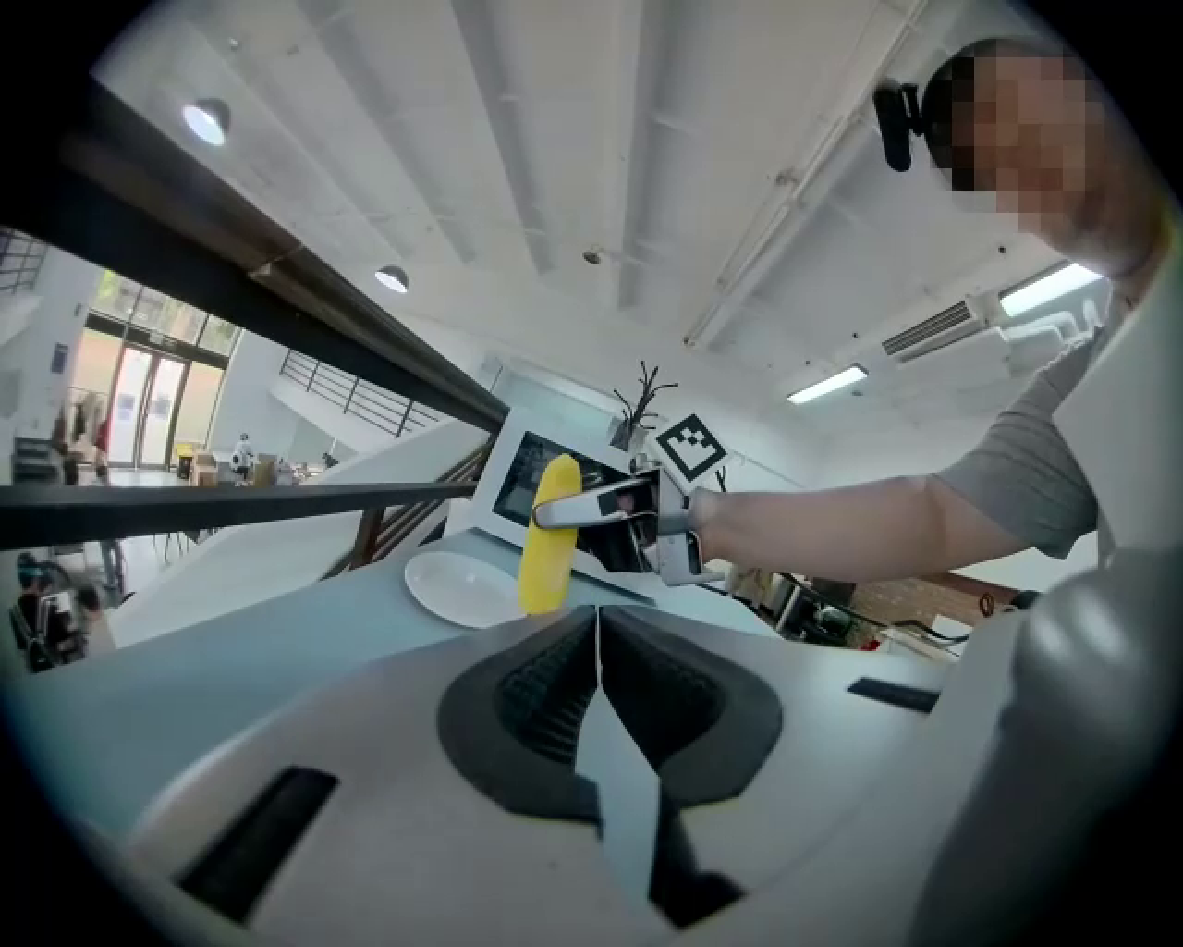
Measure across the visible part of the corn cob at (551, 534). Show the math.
Real span ≈ 4.6 cm
Edges: (528, 531), (575, 539)
Span in pixels = √((575 − 528)² + (539 − 531)²) = 48 px
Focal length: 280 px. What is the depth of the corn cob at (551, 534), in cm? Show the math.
Depth = focal length × real span / span in pixels = 280 × 4.6 / 48 = 26.8 cm
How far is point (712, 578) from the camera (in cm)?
25.9
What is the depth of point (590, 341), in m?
4.097
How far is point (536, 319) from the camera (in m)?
4.110
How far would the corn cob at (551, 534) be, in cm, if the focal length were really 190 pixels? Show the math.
Depth = focal length × real span / span in pixels = 190 × 4.6 / 48 = 18.2 cm
